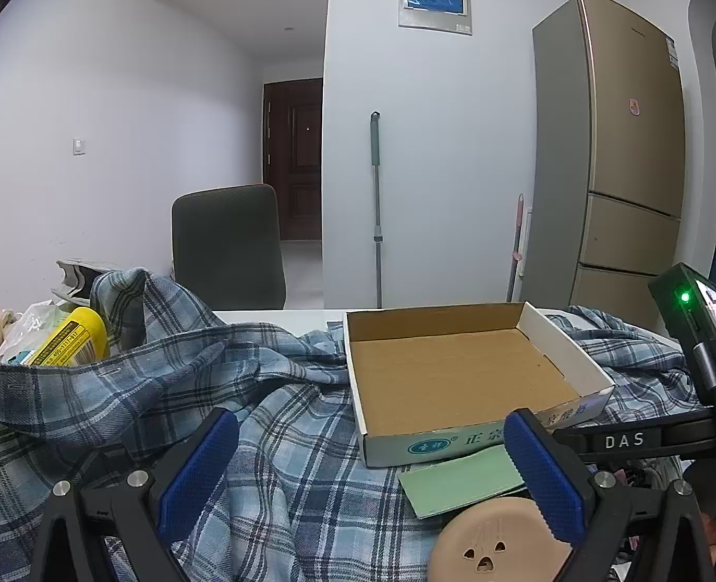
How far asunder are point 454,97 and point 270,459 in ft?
4.71

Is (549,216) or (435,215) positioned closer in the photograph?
(549,216)

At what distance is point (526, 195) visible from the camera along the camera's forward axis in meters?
1.27

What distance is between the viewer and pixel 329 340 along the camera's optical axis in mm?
381

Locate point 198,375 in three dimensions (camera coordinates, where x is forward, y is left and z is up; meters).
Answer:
(0.240, 0.135, -0.069)

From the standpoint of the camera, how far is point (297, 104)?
3500 mm

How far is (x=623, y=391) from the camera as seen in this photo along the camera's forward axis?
10.41 inches

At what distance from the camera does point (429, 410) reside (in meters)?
0.27

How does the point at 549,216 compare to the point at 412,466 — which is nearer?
the point at 412,466

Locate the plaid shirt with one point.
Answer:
[289, 493]

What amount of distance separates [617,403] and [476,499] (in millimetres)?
235

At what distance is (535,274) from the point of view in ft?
4.13

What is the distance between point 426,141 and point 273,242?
2.520 ft

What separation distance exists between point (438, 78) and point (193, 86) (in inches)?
81.74

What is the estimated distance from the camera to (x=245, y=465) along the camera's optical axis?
0.18 metres

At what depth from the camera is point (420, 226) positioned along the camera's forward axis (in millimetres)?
1377

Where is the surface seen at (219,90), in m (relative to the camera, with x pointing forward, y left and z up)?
(2.454, 1.347, 1.972)

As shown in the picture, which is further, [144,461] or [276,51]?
[276,51]
